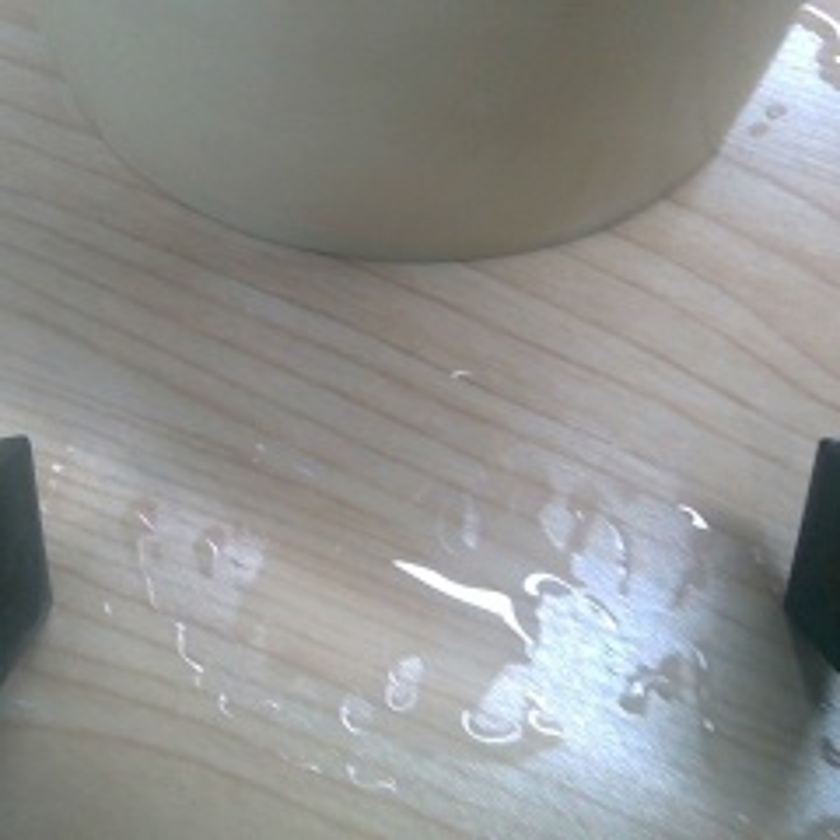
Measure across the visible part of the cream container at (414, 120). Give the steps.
Real size ≈ 10.7 cm
Opposite edges: (99, 131), (726, 131)
Size in pixels = 726 - 99 = 627 px
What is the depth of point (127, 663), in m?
0.10
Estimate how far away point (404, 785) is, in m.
0.09
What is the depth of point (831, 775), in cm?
9.4
